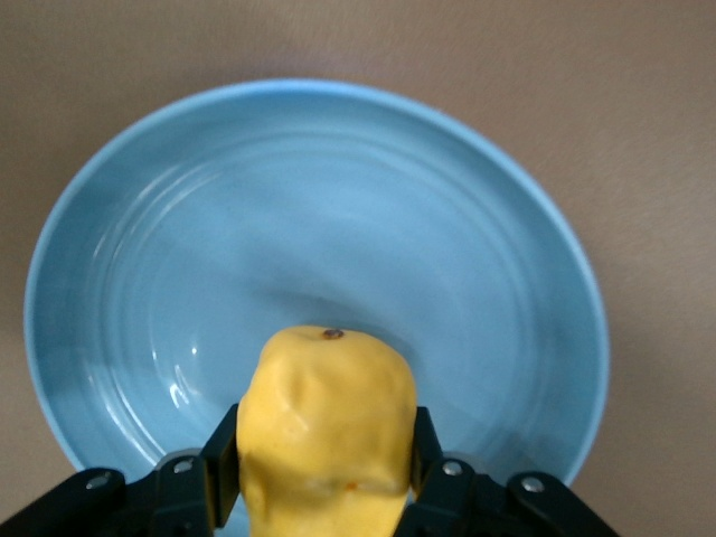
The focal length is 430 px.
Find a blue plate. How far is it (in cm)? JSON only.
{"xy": [260, 207], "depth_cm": 14.7}
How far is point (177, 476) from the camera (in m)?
0.111
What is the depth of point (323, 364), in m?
0.132
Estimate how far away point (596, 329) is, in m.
0.134
